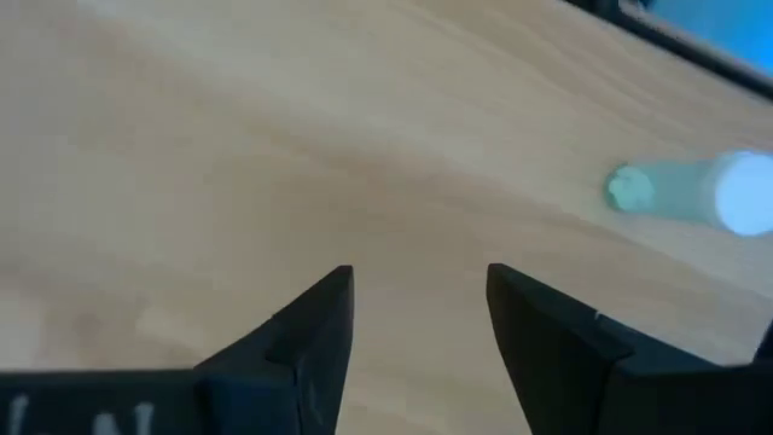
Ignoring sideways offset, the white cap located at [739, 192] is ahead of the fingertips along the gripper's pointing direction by 2.2cm.
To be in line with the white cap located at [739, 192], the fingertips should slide 10.2cm right.
